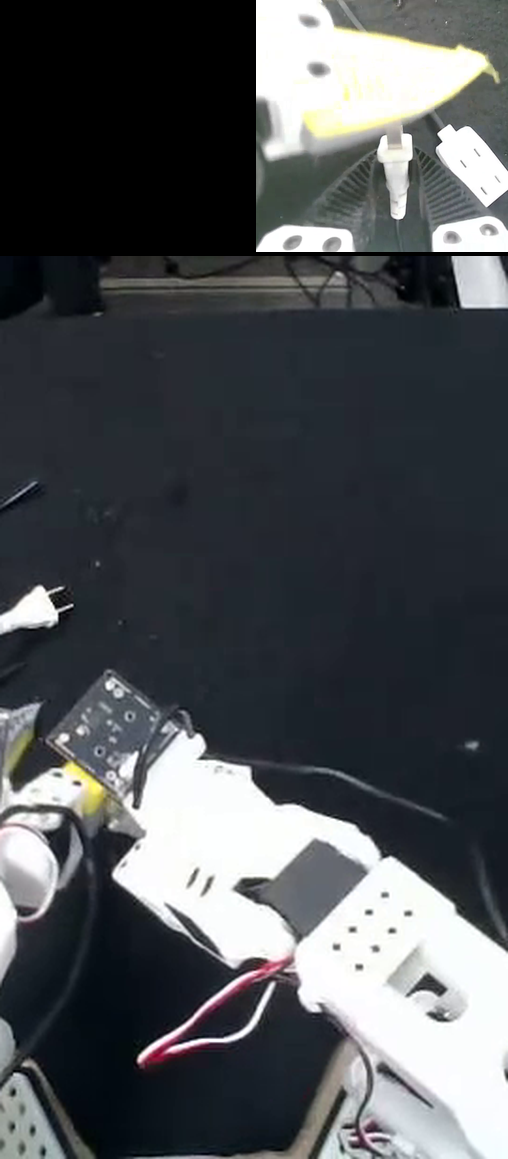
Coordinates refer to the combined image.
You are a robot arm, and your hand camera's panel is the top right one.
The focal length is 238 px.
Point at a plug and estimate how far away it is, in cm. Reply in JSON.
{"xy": [398, 184], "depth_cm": 11.8}
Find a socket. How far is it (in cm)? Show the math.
Pixel: (475, 169)
Endpoints: (442, 130), (503, 193)
Apparent size = sqrt((503 - 442)^2 + (193 - 130)^2) = 88 px
Real size: about 5.6 cm
Depth = focal length * real size / apparent size = 238 * 5.6 / 88 = 15.1 cm
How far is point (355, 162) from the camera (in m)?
0.17
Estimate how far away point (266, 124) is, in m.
0.17
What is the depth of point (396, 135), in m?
0.11
